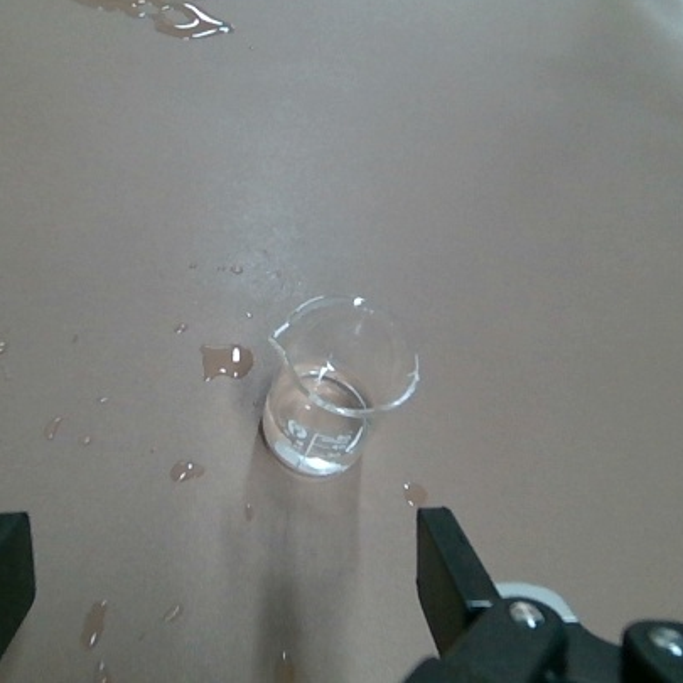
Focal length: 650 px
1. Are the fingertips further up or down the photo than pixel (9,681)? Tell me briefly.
In the photo, the fingertips appear further up.
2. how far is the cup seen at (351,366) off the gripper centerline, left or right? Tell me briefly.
About 0.049 metres to the right, I think.
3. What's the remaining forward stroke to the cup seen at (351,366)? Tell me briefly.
0.134 metres ahead.
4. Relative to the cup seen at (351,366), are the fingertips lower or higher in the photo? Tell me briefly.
The fingertips are lower in the photo.
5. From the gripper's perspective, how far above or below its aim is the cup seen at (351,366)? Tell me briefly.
0.005 metres up.
